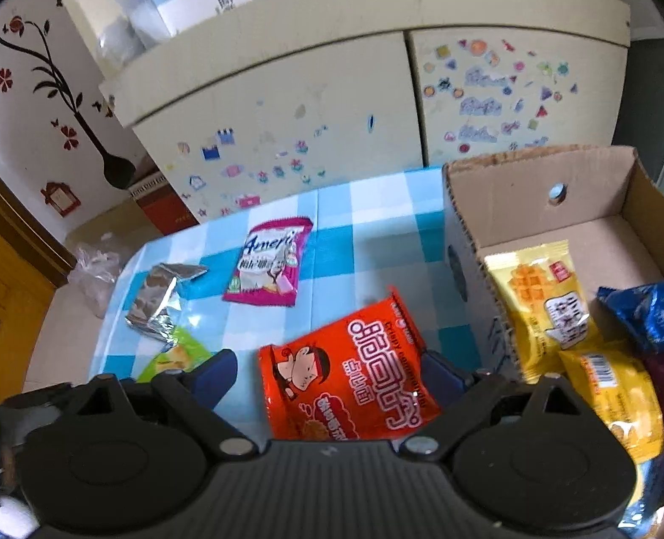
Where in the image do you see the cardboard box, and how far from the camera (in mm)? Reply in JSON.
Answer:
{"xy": [541, 194], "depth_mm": 182}

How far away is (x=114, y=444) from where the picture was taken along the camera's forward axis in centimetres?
4.6

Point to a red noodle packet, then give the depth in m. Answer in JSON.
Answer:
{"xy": [350, 372], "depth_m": 0.168}

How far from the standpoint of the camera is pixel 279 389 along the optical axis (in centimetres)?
18.1

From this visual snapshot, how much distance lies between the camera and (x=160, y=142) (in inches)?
10.21

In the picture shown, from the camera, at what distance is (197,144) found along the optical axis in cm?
26.8

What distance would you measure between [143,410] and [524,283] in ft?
0.67

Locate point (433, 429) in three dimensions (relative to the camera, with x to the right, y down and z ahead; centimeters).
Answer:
(2.2, 3.5, 6.1)

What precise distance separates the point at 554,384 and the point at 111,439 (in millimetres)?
113

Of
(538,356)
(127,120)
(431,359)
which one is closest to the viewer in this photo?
(431,359)

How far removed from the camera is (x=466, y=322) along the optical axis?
0.20 meters

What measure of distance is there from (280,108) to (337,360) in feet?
0.69

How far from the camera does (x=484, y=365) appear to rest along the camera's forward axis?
0.17 metres

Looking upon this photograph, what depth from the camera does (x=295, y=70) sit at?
0.722ft

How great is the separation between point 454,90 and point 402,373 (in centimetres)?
23.7

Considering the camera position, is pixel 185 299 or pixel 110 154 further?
pixel 110 154

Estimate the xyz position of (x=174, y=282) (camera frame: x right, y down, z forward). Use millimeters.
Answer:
(-141, 11, 260)

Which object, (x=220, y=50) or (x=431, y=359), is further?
(x=220, y=50)

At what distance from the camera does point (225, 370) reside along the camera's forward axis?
11.6cm
